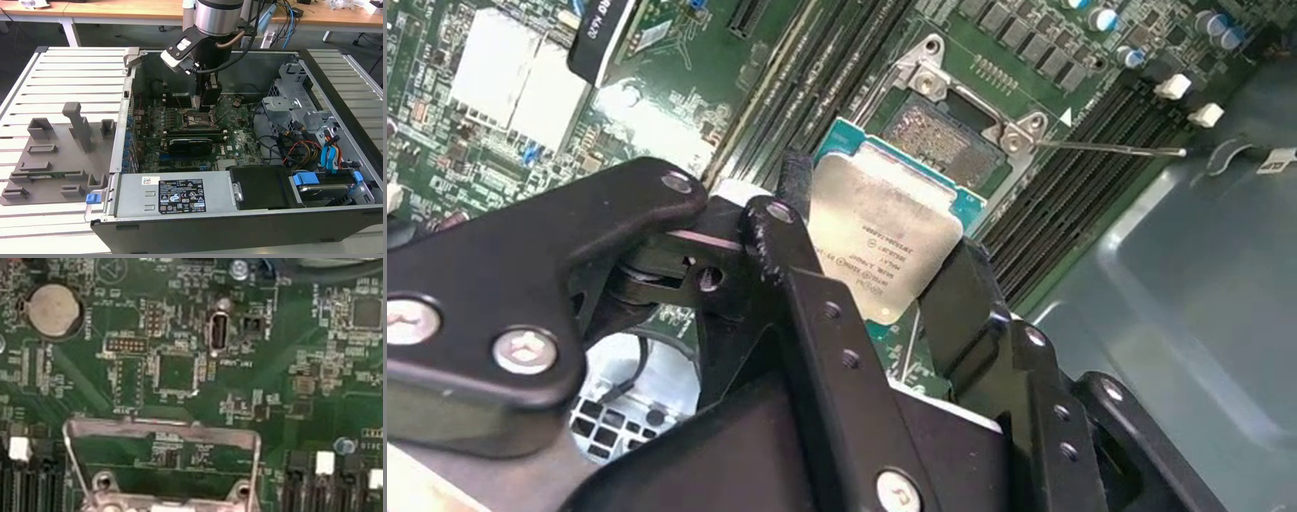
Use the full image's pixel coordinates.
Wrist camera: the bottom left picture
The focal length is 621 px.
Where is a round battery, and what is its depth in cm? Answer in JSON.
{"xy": [53, 310], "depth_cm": 24.0}
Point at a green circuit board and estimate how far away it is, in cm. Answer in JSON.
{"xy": [366, 367], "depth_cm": 24.9}
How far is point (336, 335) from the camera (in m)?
0.248
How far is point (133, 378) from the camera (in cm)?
24.8
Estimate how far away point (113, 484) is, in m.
0.249
